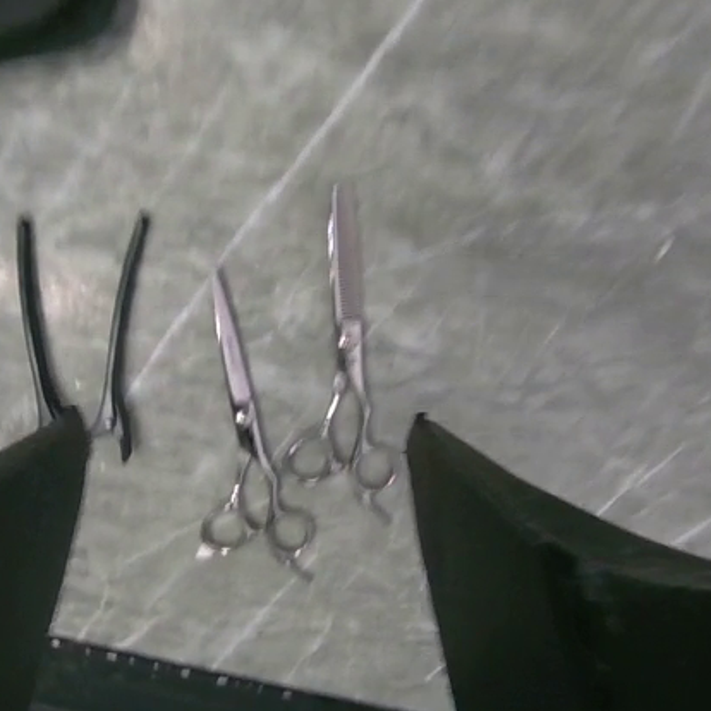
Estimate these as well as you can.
Q: If someone said the scissors near <287, 526> is to the right of the thin black pointed hair clip near <112, 418> in this photo, would they be right?
A: yes
Q: If the items were listed from top to bottom as they appear in the image, would the thin black pointed hair clip near <112, 418> come before the scissors near <287, 526>?
A: yes
Q: Which direction, left or right, must x grow across the image so that the scissors near <287, 526> gets a smaller x than the thin black pointed hair clip near <112, 418>?
A: left
